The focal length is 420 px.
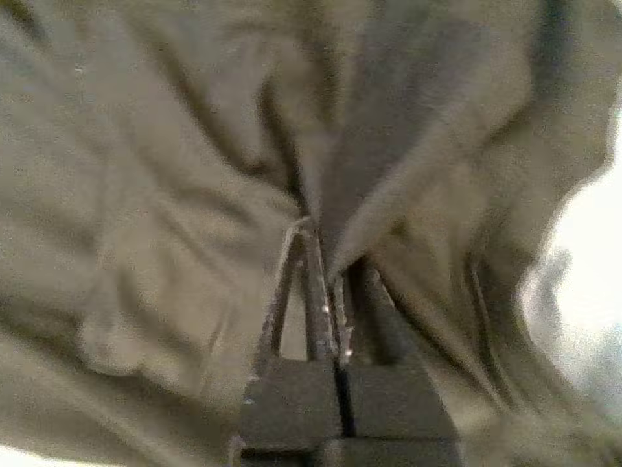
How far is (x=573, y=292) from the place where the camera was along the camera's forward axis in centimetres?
17.0

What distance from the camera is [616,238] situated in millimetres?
170

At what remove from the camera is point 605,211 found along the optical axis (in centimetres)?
16.7

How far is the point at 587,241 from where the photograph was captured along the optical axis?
0.551ft

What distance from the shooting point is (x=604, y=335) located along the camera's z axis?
0.174m

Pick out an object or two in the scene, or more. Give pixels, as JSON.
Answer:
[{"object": "garment", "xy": [94, 195]}]
